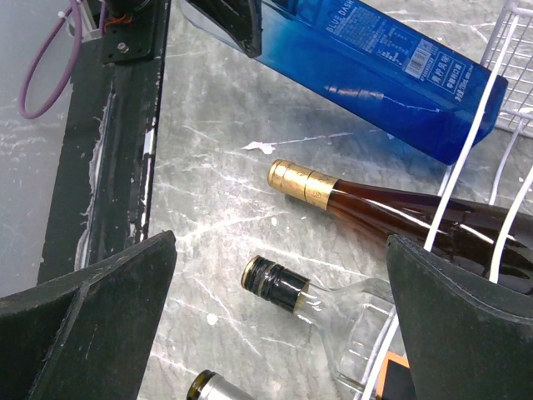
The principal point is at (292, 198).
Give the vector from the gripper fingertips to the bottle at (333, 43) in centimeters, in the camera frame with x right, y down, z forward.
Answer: (3.6, -13.3, 11.7)
